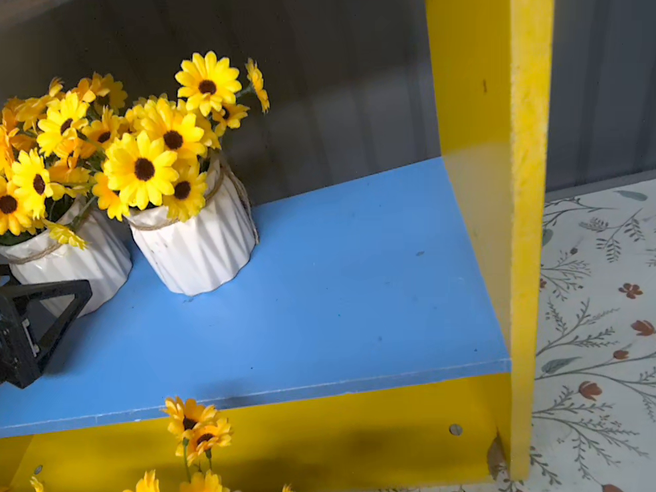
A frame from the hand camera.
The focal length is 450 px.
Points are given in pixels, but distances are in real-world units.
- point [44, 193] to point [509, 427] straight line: 32.9 centimeters.
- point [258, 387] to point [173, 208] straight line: 11.9 centimeters.
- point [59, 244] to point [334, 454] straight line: 28.8 centimeters.
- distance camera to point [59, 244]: 35.1 centimeters.
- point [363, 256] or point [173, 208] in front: Point [173, 208].
